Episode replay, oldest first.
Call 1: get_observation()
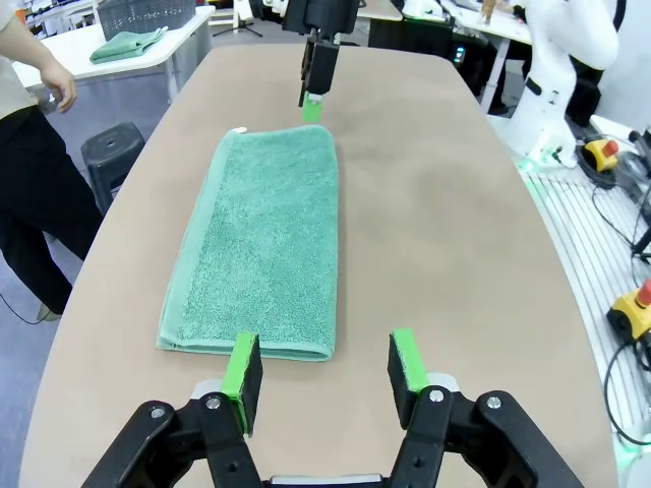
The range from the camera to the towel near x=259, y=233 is forty-one centimetres.
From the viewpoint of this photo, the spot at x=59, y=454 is twenty-four centimetres away.
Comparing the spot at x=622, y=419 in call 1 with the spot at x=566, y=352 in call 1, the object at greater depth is the spot at x=622, y=419 in call 1.
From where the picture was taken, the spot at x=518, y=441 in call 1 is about eight centimetres away.
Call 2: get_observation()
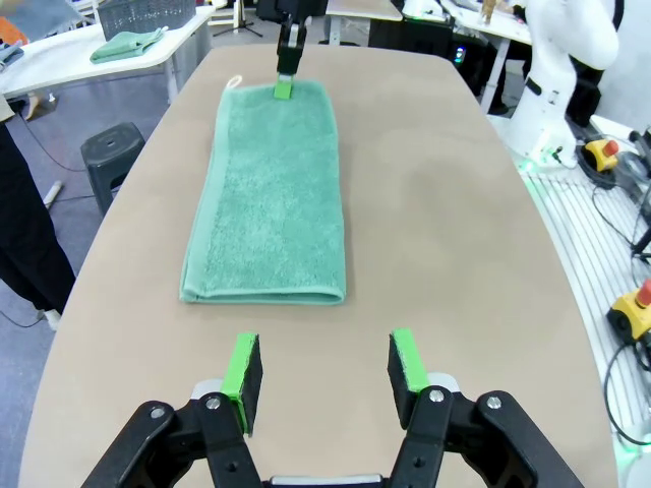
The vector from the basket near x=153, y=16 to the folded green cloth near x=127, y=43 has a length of twenty-two centimetres.
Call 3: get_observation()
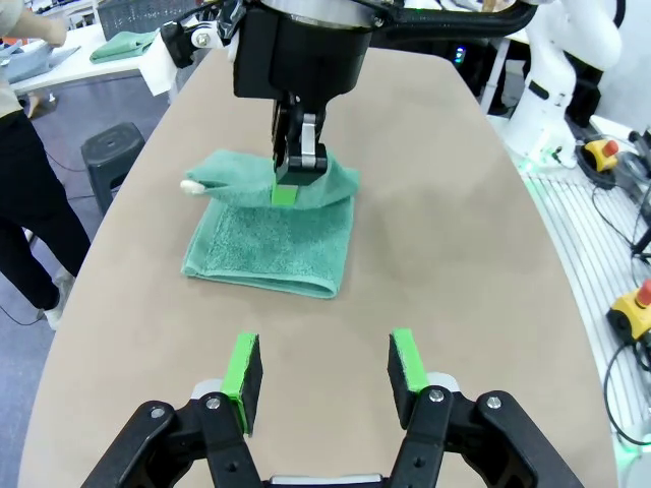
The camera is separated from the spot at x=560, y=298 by thirty-eight centimetres.
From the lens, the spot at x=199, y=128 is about fifty-six centimetres away.
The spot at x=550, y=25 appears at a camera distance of fifty-six centimetres.
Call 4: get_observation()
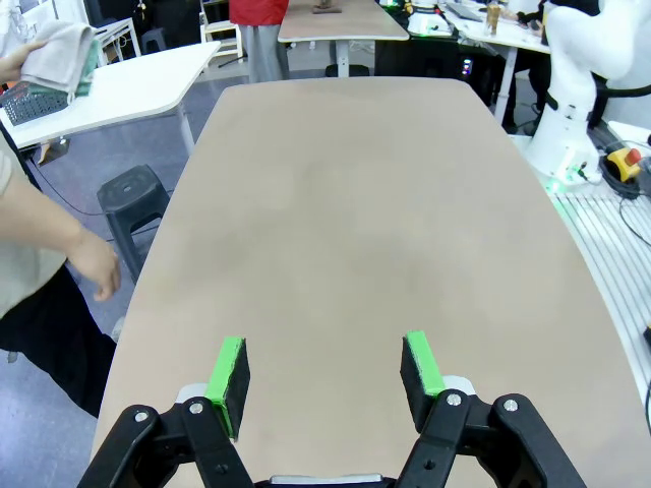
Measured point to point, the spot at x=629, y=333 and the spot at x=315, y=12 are two hundred seventeen centimetres apart.
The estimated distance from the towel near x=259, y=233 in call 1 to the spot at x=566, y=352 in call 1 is thirty-seven centimetres.
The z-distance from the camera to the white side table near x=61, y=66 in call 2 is eighty-one centimetres.
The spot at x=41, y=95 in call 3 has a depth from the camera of two hundred fifty-six centimetres.
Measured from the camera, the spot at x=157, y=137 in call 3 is fifty-four centimetres away.
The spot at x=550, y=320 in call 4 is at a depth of thirty-seven centimetres.
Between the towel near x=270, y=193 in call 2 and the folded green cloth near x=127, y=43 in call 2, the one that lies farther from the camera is the folded green cloth.
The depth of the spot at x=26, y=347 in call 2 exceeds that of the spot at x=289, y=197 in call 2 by seventy-one centimetres.
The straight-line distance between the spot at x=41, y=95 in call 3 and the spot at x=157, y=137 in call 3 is three hundred forty-two centimetres.
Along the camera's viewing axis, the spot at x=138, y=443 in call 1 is eight centimetres out.
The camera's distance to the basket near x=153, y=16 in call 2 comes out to eighty-nine centimetres.
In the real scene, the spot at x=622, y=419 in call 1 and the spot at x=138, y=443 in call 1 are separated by sixty-five centimetres, point to point.
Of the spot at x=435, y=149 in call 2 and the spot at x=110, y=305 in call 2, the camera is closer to the spot at x=110, y=305 in call 2.
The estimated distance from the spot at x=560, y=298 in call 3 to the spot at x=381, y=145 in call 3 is thirty-four centimetres.
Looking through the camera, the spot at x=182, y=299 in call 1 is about thirty-six centimetres away.
